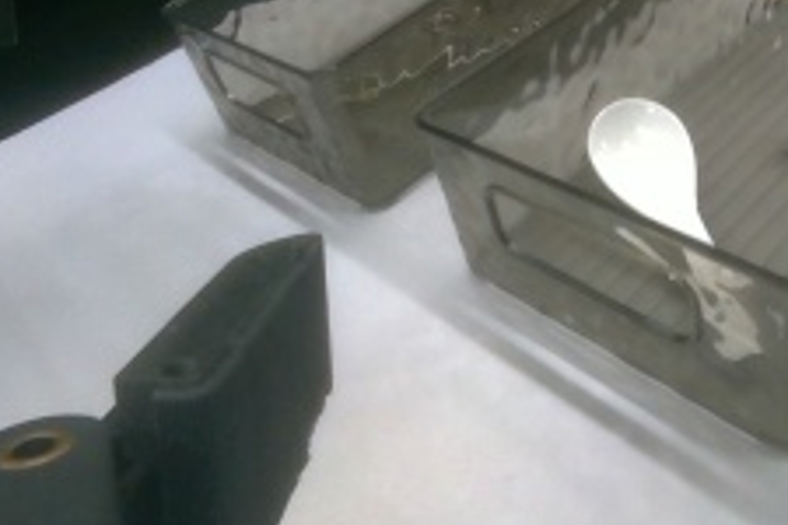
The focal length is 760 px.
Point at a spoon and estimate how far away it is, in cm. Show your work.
Location: (642, 152)
Edges: (608, 181), (694, 166)
Size in pixels = sqrt((694 - 608)**2 + (181 - 166)**2) = 87 px
True size ~ 3.6 cm
Depth = focal length * true size / size in pixels = 760 * 3.6 / 87 = 31.4 cm
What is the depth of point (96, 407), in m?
0.299
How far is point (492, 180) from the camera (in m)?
0.251
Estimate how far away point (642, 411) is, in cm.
25.0
